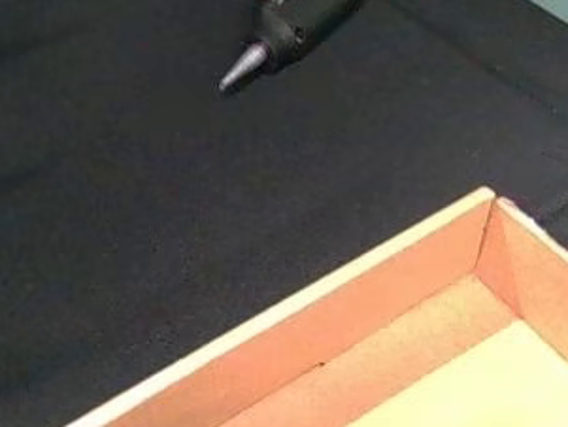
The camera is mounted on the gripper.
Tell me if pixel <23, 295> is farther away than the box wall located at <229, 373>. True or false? true
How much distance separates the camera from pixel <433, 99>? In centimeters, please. The camera is 33.1 centimeters from pixel <433, 99>.
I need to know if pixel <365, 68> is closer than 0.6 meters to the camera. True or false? true
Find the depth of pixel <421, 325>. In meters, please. About 0.257 meters.
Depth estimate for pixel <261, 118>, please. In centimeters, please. Roughly 32.6 centimeters.
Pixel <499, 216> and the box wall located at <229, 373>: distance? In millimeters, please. I get 100 millimeters.
